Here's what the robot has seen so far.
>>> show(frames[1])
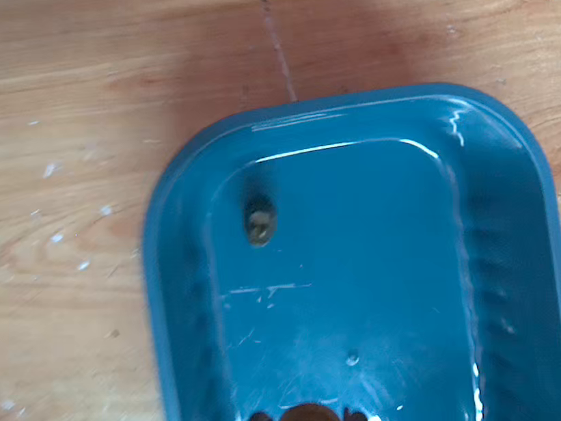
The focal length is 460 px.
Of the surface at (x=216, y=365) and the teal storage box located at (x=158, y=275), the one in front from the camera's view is the teal storage box located at (x=158, y=275).
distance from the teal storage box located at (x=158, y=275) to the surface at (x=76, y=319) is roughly 8.9cm
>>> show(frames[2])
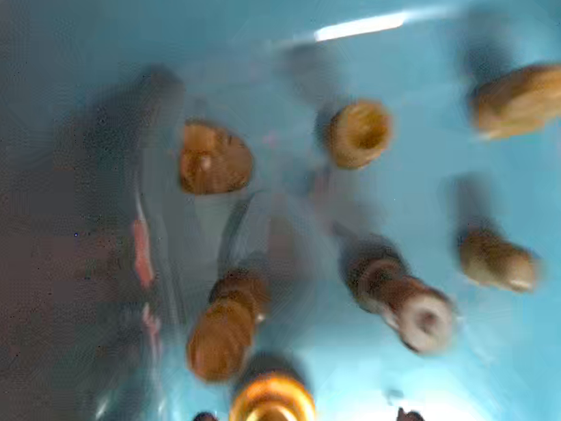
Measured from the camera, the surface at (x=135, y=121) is 13.7cm away.
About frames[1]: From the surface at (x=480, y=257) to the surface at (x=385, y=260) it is 4.9cm.
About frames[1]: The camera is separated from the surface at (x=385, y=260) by 24.1cm.
